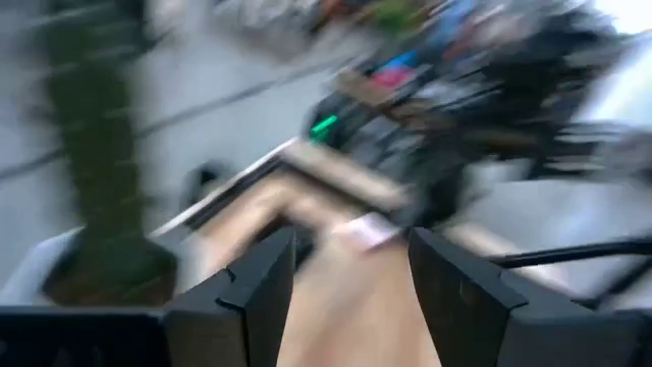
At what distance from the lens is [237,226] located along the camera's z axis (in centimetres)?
58.6

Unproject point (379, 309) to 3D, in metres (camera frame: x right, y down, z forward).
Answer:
(0.085, 0.205, 0.545)

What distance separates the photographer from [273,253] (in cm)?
8.2

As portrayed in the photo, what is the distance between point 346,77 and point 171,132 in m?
1.330

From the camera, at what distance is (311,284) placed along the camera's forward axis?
1.764ft

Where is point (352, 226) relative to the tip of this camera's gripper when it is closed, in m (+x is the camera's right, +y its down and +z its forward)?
(0.042, 0.067, 0.585)

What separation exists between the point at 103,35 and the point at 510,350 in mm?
236

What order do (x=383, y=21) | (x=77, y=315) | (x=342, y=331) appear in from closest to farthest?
(x=77, y=315), (x=342, y=331), (x=383, y=21)

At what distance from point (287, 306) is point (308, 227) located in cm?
55.3

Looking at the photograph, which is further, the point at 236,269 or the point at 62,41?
the point at 62,41

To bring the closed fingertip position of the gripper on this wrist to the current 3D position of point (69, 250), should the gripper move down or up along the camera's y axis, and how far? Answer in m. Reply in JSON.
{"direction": "down", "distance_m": 0.036}

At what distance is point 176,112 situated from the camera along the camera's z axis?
8.447 ft

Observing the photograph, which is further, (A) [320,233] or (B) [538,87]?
(A) [320,233]

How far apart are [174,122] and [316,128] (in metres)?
1.107

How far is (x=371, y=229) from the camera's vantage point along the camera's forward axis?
2.297 ft

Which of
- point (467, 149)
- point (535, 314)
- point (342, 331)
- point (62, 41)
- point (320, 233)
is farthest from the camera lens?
point (320, 233)

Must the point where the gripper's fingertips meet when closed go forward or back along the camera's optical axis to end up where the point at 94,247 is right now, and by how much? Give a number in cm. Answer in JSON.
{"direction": "forward", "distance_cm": 13.6}

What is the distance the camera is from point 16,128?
1870 mm

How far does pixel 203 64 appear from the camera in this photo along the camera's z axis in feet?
11.688

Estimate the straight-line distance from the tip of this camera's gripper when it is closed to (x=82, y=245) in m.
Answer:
0.238

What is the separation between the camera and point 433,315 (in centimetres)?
8.8

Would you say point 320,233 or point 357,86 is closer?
point 320,233

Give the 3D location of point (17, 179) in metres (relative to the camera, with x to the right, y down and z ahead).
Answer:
(-1.525, -0.029, 1.603)

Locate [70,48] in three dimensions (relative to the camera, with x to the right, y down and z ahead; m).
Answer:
(-0.145, -0.077, 0.183)

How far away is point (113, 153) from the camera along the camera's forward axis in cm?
21.4

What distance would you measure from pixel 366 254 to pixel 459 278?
0.586 metres
